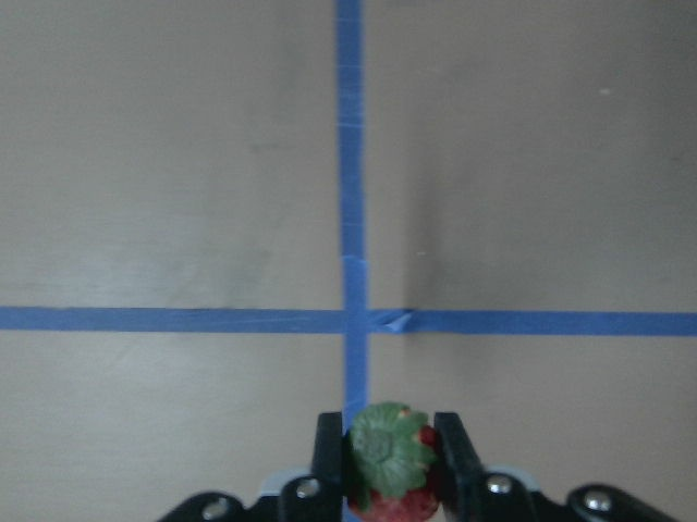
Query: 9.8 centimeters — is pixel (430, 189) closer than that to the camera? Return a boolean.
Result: false
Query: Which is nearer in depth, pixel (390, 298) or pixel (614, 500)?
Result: pixel (614, 500)
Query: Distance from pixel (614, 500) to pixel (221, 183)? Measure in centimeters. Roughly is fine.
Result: around 16 centimeters
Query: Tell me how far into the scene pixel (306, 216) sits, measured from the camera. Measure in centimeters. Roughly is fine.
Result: around 20 centimeters
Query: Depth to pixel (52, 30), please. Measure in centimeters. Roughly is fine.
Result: around 19 centimeters
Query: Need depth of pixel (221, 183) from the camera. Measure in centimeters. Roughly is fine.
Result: around 20 centimeters
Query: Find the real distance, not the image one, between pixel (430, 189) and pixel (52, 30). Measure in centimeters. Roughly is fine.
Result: around 15 centimeters
